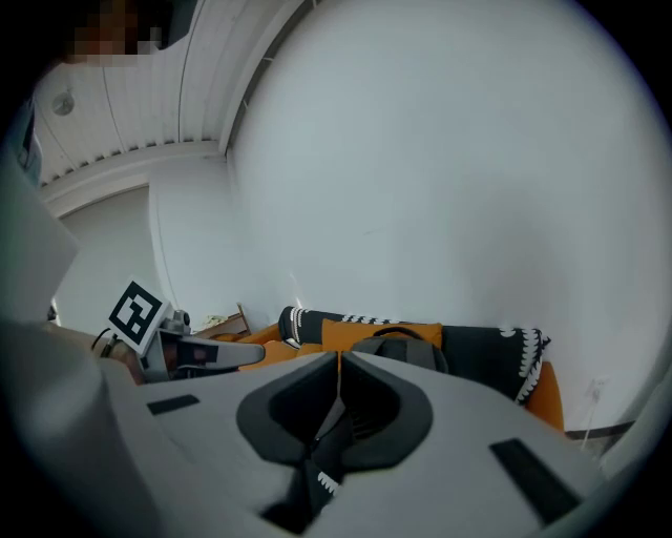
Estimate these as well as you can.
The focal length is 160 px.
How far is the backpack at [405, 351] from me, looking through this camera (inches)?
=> 13.9 inches
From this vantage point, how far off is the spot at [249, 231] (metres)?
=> 1.568 metres
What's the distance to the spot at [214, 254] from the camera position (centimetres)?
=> 160.2 centimetres
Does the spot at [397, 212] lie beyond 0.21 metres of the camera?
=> yes
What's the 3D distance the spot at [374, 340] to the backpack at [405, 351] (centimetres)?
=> 9.9 centimetres
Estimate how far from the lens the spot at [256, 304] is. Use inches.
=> 73.5 inches
